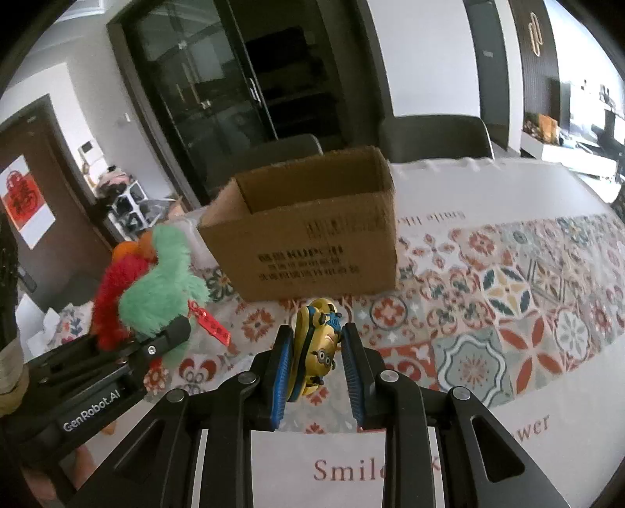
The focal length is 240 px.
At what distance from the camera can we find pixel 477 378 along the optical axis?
20.5 cm

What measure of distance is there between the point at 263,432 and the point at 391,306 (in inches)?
8.88

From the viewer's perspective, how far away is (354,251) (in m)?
0.27

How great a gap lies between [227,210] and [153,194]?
1751 millimetres

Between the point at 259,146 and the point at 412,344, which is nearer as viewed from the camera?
the point at 412,344

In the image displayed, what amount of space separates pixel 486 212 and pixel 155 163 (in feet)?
6.29

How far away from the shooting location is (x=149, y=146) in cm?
124.2

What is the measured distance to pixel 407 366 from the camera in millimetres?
244

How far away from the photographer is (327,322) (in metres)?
0.11

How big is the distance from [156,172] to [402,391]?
6.459 ft

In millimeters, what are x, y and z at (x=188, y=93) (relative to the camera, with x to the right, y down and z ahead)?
(-836, -1152, 1094)

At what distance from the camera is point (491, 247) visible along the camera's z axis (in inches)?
12.53

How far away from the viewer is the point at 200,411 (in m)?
0.06

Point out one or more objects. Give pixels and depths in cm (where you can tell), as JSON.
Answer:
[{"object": "red tag", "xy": [209, 326]}, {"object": "patterned tablecloth", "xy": [508, 305], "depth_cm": 24.7}, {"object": "small yellow minion toy", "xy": [318, 344], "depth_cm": 10.1}]

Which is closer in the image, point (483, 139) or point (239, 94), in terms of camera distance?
point (483, 139)

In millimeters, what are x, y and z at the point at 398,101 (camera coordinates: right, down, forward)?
(462, -942, 1059)

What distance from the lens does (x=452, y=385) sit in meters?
0.21

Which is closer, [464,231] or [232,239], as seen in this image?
[232,239]
